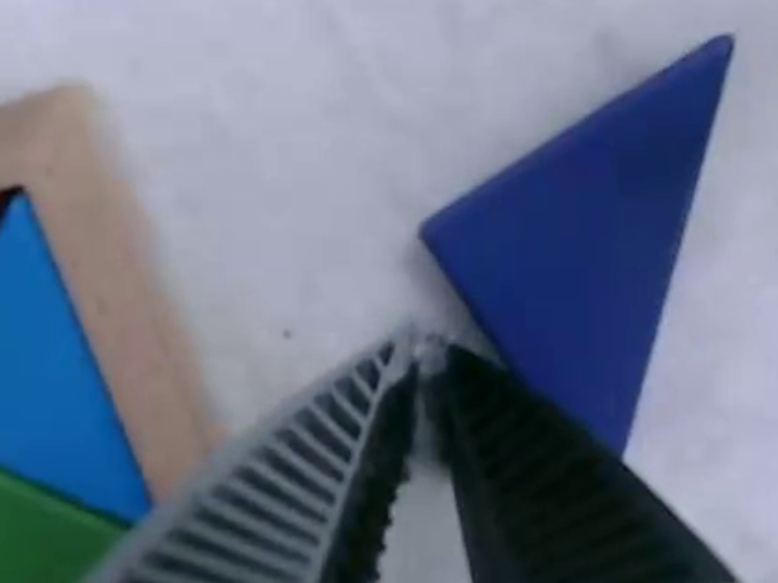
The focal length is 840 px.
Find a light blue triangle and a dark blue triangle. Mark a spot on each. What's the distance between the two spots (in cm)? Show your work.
Light blue triangle: pixel (15, 366), depth ≈ 10.5 cm
Dark blue triangle: pixel (591, 229), depth ≈ 10.8 cm
Difference across the image ≈ 7.4 cm
Depth difference = 10.8 - 10.5 = 0.3 cm
Straight-line distance = √(difference across the image² + depth difference²) = √(7.4² + 0.3²) = 7.4 cm
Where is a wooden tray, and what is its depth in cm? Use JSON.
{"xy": [99, 246], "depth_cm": 10.4}
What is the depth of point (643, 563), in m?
0.085
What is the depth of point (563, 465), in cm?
9.8
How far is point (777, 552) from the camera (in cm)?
12.4
